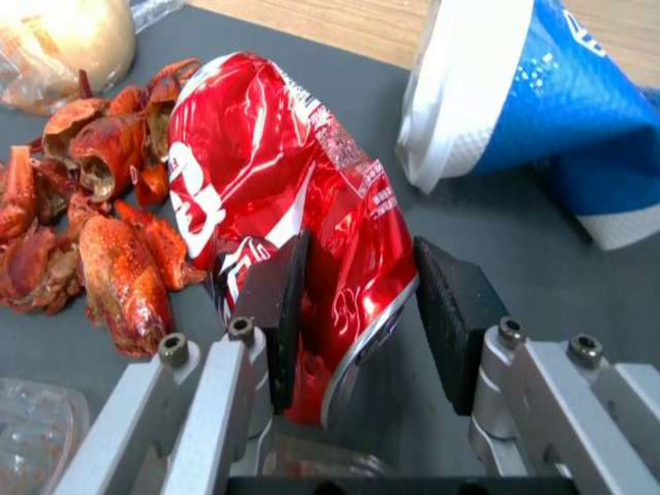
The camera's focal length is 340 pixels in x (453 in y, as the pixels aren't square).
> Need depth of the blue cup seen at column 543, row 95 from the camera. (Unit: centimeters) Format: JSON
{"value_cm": 11.3}
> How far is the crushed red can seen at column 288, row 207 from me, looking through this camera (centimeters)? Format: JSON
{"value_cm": 12.9}
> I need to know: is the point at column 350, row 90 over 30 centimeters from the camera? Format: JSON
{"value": false}
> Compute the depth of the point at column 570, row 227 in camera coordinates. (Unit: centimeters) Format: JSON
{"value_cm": 16.5}
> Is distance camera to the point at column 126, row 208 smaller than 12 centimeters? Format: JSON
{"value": false}
